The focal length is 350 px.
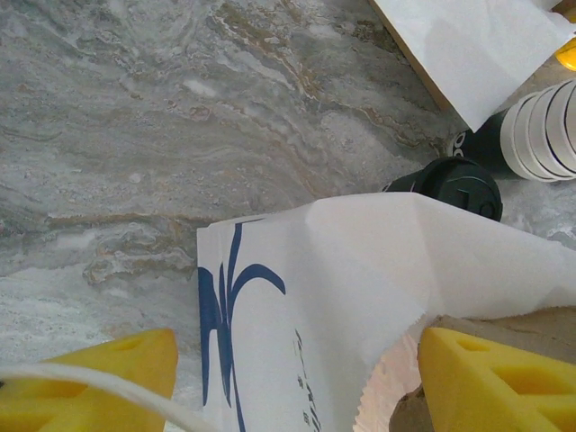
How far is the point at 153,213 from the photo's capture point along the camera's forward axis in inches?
14.11

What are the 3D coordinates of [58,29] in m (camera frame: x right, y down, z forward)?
(-0.226, -0.181, 0.337)

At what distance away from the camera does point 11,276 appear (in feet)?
1.07

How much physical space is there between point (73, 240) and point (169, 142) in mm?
134

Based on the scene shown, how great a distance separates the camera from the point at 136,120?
35.4cm

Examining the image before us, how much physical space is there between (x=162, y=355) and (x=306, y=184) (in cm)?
32.4

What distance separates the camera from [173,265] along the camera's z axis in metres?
0.36

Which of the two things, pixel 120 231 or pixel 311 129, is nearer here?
pixel 120 231

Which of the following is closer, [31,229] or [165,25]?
[31,229]

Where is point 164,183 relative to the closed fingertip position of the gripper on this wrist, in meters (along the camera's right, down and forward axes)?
(-0.132, -0.069, 0.268)

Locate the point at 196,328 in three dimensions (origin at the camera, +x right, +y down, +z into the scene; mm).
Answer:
(-100, 118, 369)

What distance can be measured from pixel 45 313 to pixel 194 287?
0.460ft

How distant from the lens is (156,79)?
1.177 feet

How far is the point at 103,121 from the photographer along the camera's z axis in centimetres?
34.7

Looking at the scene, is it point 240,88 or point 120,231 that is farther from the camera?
point 240,88

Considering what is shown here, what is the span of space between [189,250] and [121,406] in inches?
12.19

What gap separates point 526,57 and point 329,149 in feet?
0.76

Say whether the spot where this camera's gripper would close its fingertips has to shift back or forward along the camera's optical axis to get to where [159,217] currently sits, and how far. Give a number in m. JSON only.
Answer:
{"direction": "forward", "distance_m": 0.267}

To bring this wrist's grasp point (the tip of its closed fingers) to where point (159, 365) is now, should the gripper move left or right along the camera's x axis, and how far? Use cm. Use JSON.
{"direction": "left", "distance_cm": 3.3}

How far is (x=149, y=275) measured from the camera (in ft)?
1.17

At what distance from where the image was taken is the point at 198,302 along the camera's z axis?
369 millimetres

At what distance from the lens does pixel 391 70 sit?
422 millimetres

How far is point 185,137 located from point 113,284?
0.17m

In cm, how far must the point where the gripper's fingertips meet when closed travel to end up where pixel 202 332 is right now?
29.1

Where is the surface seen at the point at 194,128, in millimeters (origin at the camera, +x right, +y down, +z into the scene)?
(-102, -92, 368)

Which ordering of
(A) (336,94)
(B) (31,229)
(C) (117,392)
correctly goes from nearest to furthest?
(C) (117,392) < (B) (31,229) < (A) (336,94)

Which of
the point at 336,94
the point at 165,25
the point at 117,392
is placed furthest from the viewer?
the point at 336,94
